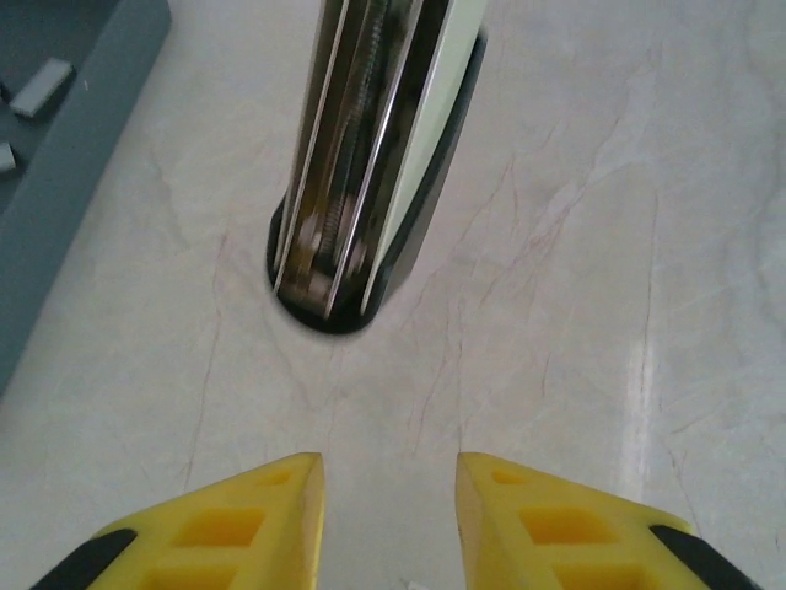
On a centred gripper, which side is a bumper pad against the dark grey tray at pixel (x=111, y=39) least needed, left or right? Right
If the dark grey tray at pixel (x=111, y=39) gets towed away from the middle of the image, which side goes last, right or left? Right
